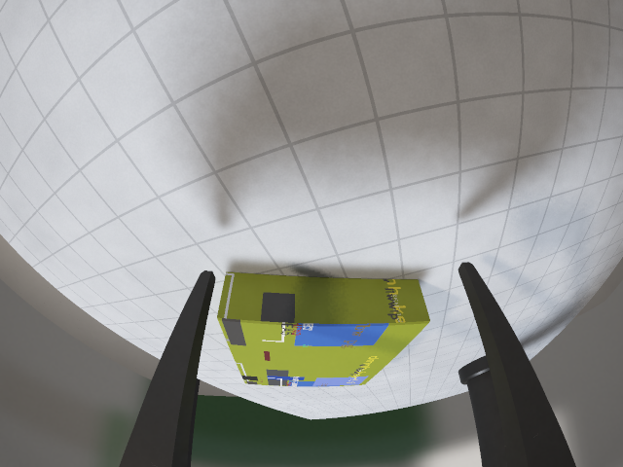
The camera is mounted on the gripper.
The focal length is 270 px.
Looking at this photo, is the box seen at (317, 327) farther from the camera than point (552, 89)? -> Yes
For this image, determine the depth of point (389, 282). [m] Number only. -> 0.130
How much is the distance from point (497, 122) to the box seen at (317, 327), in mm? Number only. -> 107
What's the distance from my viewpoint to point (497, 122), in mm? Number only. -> 73
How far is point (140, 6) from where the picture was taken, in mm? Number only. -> 45
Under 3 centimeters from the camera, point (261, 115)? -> No
